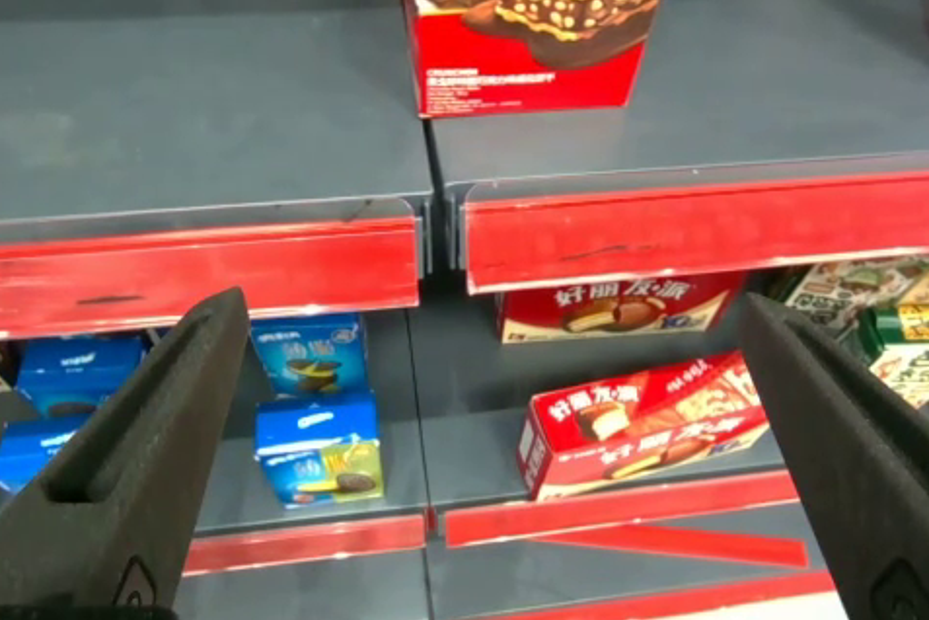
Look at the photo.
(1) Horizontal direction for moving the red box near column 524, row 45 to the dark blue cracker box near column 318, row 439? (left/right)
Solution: Left
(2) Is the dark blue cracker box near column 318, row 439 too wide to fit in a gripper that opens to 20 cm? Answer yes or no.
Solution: No
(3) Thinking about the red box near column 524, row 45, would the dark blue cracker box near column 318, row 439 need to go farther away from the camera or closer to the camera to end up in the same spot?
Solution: Closer
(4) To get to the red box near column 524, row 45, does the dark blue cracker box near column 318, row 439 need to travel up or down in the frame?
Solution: Up
